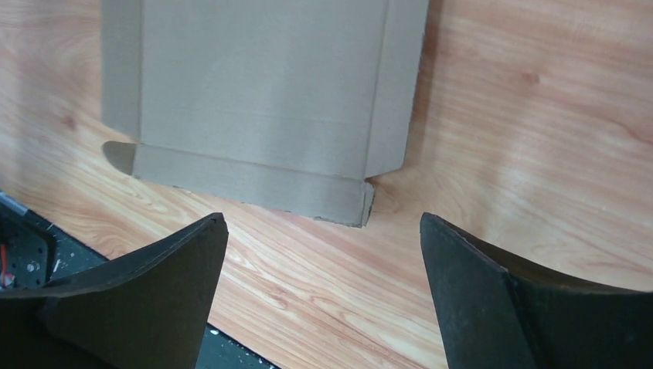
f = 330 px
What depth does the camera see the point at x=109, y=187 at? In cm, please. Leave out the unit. 30.2
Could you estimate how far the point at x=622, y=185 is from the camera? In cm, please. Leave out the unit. 16.9
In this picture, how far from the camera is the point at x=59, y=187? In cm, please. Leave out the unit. 32.7
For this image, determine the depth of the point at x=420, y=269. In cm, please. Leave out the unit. 21.4
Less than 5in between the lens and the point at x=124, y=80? nope
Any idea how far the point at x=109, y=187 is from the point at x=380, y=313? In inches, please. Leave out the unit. 10.4
